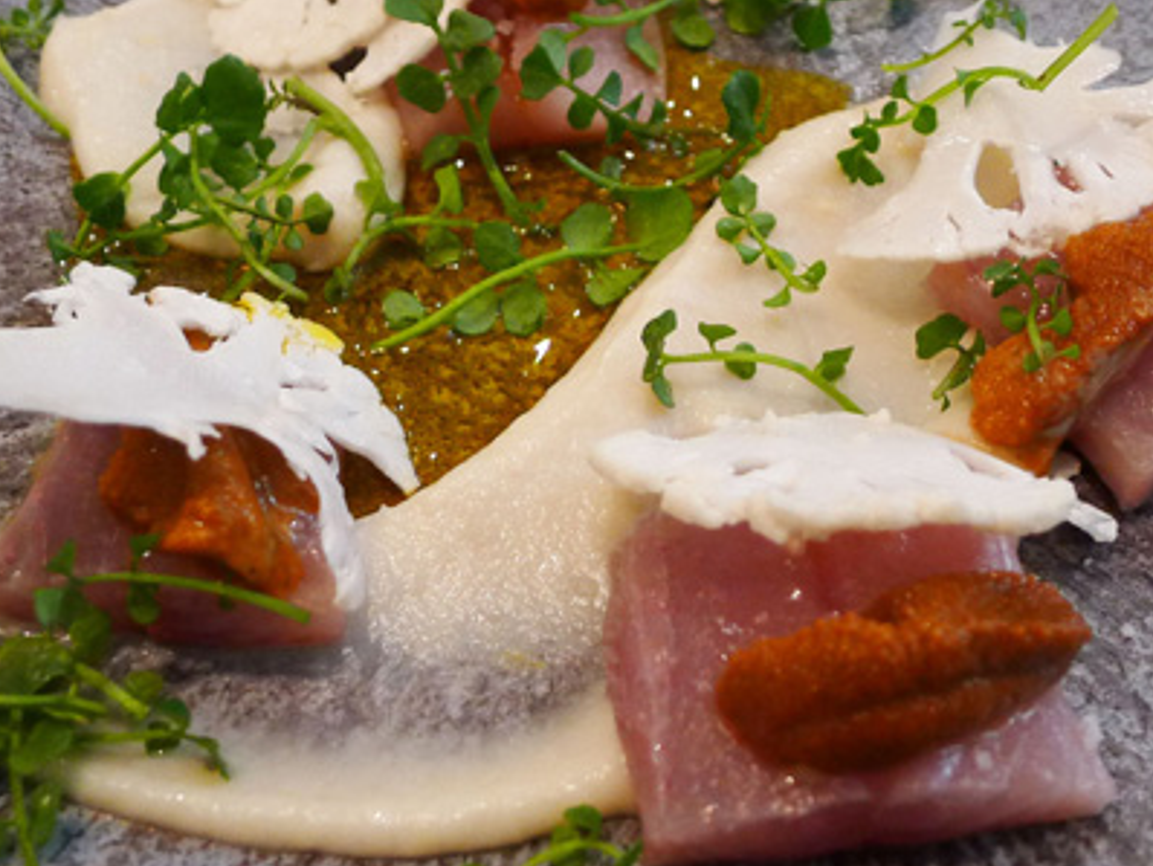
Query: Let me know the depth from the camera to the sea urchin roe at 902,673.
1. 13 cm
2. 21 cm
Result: 1.
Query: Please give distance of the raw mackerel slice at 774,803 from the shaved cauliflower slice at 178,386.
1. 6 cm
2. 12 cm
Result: 1.
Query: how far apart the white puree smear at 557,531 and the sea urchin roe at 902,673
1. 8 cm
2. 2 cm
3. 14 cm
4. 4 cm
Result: 4.
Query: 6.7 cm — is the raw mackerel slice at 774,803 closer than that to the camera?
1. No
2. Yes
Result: 1.
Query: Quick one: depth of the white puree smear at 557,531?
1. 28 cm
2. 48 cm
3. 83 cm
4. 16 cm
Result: 4.
